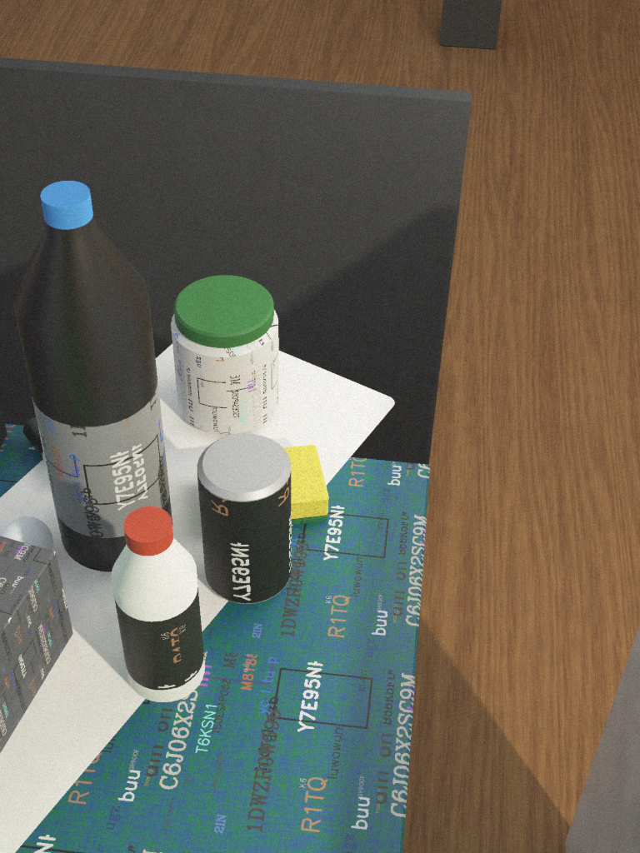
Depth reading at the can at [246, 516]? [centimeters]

80.7

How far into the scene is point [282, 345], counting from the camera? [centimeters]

137.3

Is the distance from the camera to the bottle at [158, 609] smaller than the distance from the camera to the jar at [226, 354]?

yep

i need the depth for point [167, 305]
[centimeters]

135.2

